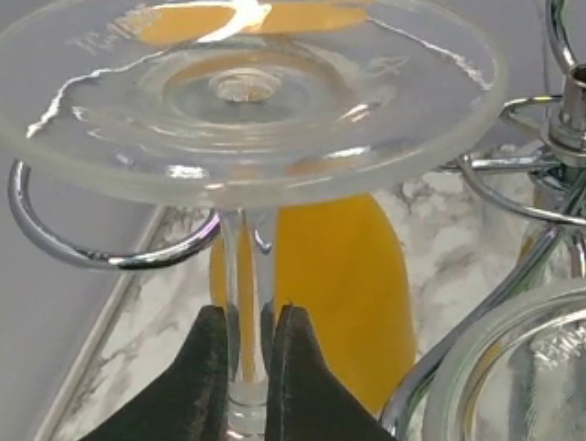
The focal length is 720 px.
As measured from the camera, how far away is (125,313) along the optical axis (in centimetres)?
62.4

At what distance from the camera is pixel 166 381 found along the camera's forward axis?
0.341 ft

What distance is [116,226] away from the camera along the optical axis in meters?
0.677

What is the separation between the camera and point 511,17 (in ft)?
2.449

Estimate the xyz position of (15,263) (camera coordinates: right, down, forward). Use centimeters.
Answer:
(-19.8, 3.1, 51.2)

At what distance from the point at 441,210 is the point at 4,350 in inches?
16.18

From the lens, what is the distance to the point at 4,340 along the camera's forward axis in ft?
1.642

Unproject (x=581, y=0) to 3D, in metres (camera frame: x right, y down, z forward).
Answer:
(0.290, -0.220, 0.723)

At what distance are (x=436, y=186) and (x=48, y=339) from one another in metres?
0.399

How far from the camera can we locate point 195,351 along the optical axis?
0.116m

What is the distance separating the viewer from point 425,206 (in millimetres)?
707

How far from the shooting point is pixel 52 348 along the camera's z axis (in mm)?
563

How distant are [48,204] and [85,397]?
0.498ft

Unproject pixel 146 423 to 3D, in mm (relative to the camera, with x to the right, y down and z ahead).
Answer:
(-18, 25, 88)

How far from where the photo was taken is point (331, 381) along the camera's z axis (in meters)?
0.103

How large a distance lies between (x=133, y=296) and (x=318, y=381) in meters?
0.560
